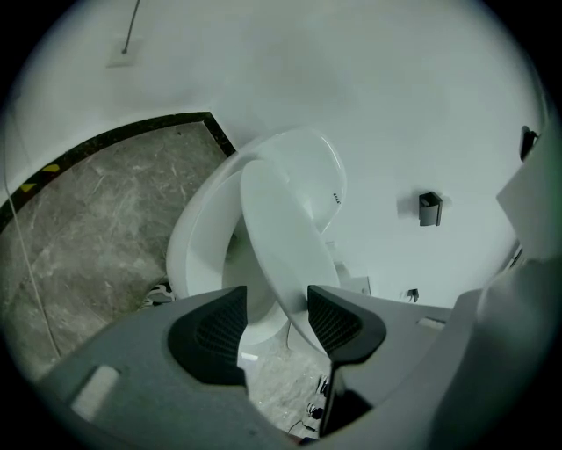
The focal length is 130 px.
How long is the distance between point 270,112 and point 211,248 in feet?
2.478

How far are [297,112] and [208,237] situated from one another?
722 millimetres

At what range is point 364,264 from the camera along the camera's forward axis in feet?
3.313

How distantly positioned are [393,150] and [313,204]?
1.748 feet

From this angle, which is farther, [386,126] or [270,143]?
[386,126]

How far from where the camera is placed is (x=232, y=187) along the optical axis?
271 mm

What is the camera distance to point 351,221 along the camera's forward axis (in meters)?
0.828

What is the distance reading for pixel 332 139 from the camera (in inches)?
23.21

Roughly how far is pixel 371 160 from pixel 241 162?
26.16 inches

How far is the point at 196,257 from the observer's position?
185mm

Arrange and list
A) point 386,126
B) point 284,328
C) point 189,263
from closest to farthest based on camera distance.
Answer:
point 189,263, point 386,126, point 284,328

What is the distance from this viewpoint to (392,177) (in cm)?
57.8

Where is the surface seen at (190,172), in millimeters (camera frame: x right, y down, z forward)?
(-477, -272, 609)

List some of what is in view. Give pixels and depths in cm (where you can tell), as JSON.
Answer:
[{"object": "lid", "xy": [282, 236]}, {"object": "bowl", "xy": [198, 243], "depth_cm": 19.4}]

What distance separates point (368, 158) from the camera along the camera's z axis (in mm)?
579

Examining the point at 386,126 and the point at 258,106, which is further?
the point at 258,106

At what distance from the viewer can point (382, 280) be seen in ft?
3.449

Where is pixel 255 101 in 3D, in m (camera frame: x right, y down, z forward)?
(-0.133, -0.675, 0.575)
